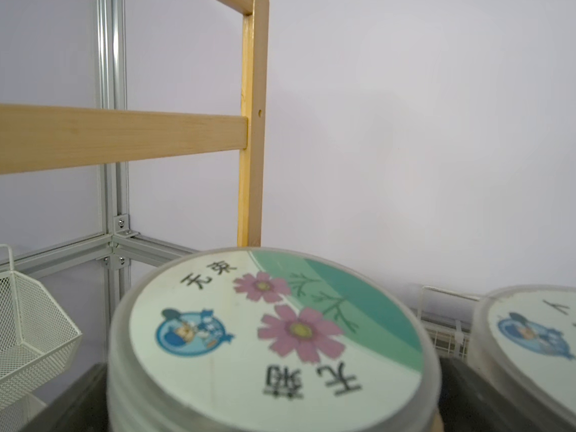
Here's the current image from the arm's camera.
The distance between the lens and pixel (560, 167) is 32 centimeters.
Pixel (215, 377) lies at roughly 7 centimeters from the camera.
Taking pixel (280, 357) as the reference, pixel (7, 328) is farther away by 36 centimeters.
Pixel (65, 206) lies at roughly 51 centimeters from the camera.
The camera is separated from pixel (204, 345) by 8 centimeters.
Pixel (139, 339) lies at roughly 8 centimeters from the camera.
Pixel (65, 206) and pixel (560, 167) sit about 62 centimeters from each other.
